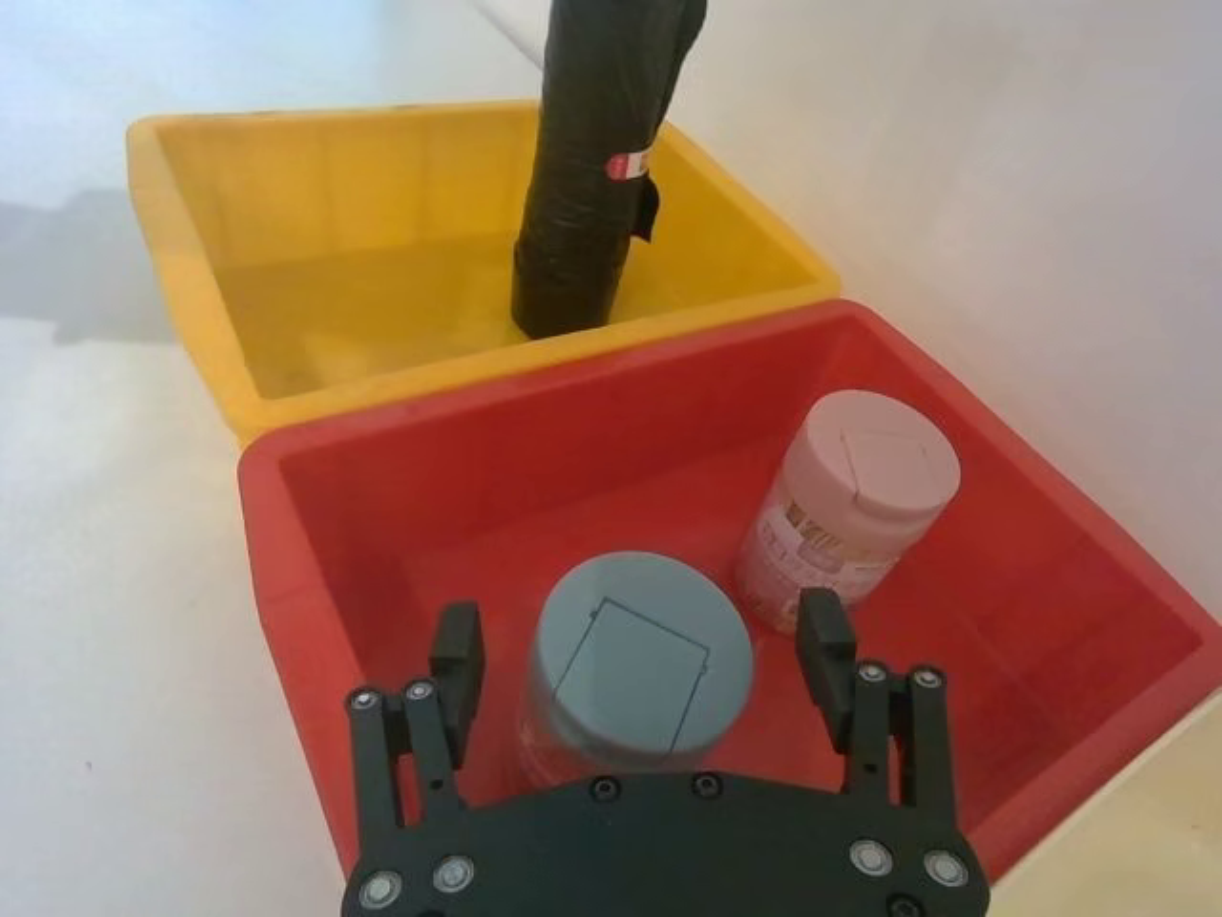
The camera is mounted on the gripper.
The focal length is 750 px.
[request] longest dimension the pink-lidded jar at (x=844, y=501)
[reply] About 3.3 in
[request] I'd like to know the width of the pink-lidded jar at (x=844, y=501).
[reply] About 1.8 in
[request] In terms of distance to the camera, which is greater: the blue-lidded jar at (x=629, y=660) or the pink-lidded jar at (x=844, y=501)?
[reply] The pink-lidded jar
